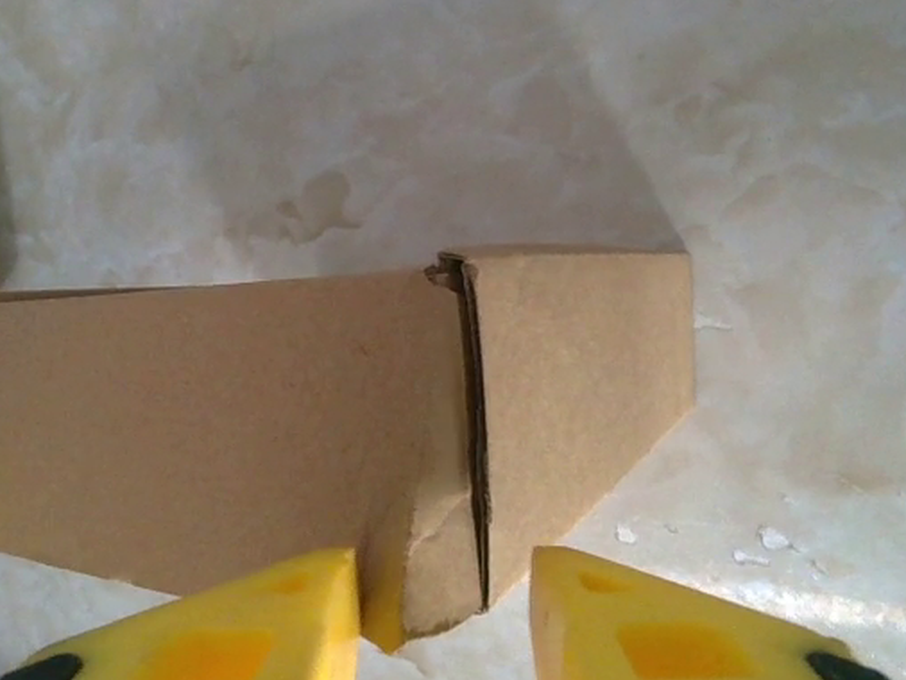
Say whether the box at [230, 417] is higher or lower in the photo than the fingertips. higher
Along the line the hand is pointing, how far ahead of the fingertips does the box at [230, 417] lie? 3.2 centimeters
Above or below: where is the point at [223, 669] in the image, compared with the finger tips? below
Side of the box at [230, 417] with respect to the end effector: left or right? left
